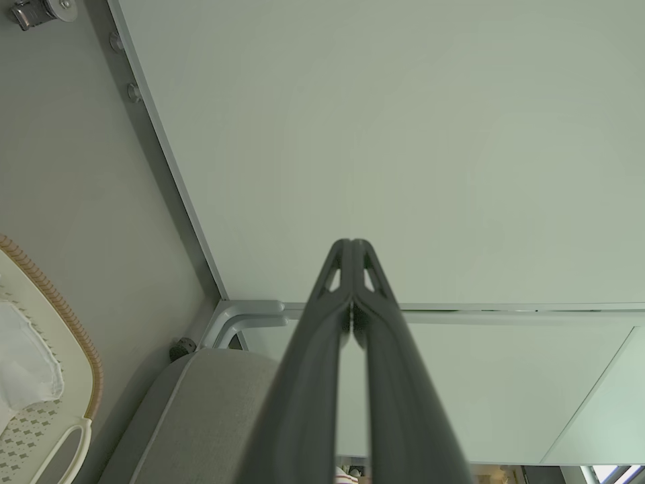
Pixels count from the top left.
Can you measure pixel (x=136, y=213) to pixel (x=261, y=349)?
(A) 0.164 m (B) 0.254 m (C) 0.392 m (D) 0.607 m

D

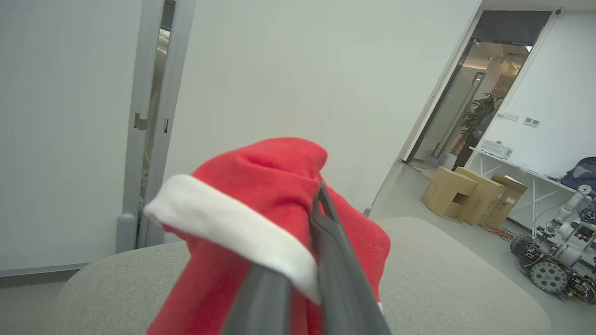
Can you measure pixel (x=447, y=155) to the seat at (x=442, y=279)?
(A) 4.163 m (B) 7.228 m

A

